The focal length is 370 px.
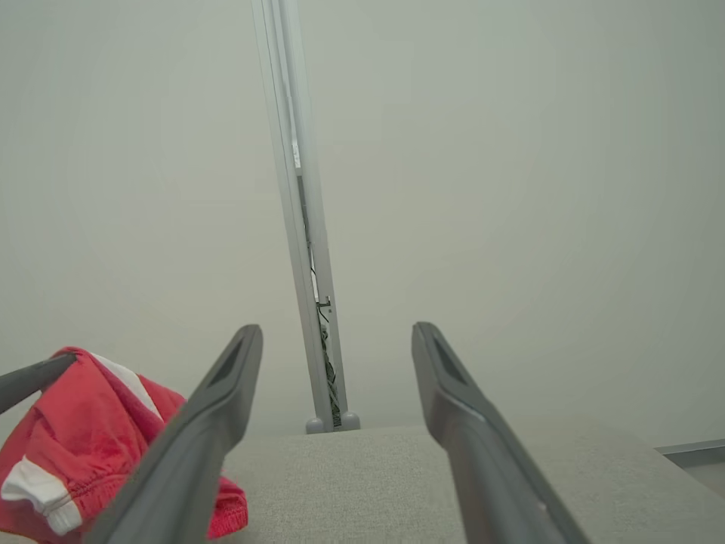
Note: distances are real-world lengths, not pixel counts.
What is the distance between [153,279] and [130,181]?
0.183 meters

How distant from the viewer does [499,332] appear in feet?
2.373

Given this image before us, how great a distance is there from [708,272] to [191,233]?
95.2cm

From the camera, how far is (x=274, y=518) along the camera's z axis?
32.6 centimetres

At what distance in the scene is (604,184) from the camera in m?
0.689

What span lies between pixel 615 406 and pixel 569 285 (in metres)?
0.262

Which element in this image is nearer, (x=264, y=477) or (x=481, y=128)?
(x=264, y=477)

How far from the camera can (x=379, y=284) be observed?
0.708 m

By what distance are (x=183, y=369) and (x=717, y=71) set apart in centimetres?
111.2

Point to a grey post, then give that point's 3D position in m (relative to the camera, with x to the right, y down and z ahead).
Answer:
(303, 227), at (-0.110, -0.082, 0.687)

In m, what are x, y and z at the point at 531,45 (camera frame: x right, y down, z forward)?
(0.287, -0.387, 0.650)

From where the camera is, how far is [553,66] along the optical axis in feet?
2.155

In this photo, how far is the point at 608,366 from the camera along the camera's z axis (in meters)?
0.736

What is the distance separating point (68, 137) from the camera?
603 millimetres

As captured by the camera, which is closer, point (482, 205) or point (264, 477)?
point (264, 477)

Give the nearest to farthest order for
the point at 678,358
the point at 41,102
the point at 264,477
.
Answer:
the point at 264,477
the point at 41,102
the point at 678,358

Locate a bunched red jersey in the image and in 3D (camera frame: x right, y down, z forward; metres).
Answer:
[84,437], at (-0.158, 0.095, 0.197)

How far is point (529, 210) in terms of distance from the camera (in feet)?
2.272

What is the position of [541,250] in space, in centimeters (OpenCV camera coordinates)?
(32.2, -3.9, 70.3)
